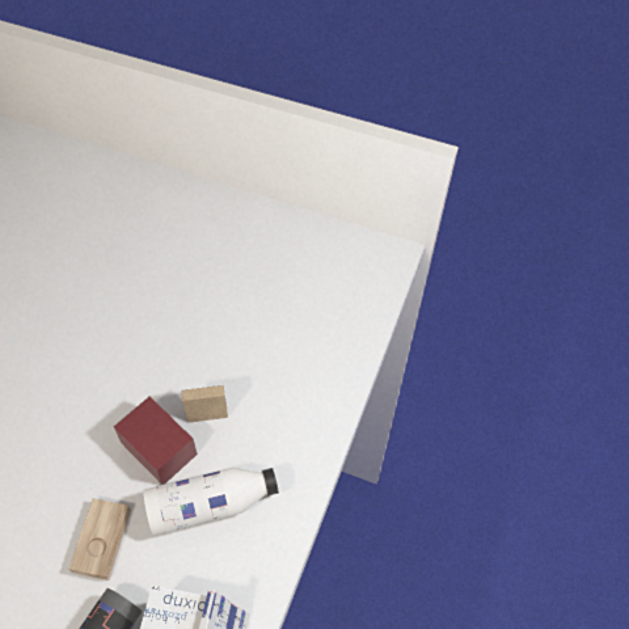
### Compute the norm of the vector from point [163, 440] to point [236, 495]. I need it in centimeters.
around 10.7 centimeters

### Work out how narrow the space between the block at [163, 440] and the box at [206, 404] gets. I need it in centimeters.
around 1.9 centimeters

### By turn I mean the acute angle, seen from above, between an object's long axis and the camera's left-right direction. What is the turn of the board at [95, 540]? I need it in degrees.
around 79°

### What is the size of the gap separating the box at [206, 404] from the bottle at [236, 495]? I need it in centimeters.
around 7.6 centimeters

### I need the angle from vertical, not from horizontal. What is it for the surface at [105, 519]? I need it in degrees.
around 90°

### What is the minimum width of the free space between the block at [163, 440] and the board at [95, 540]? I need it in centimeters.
around 4.4 centimeters

